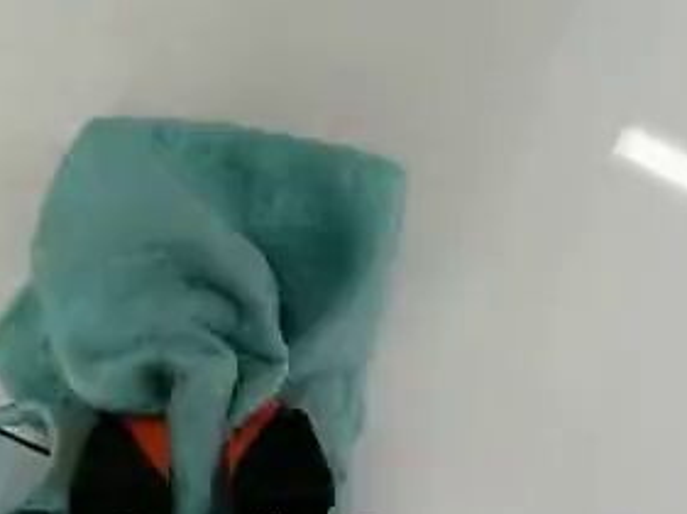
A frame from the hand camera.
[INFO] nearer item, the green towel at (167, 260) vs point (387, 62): The green towel at (167, 260).
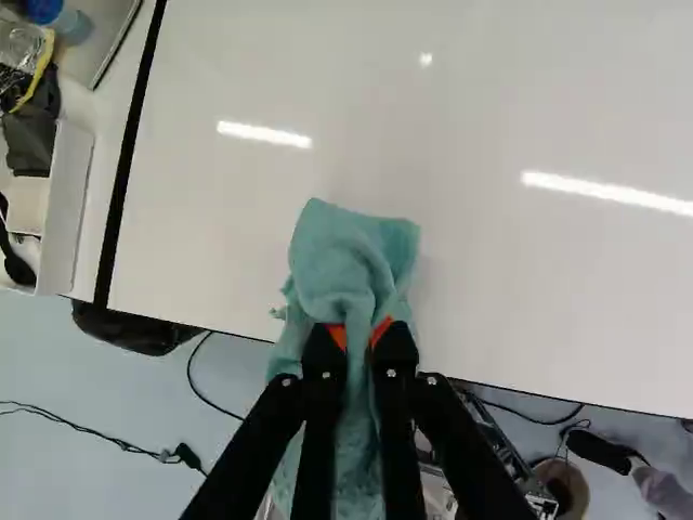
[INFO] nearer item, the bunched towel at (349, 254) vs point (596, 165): The bunched towel at (349, 254).
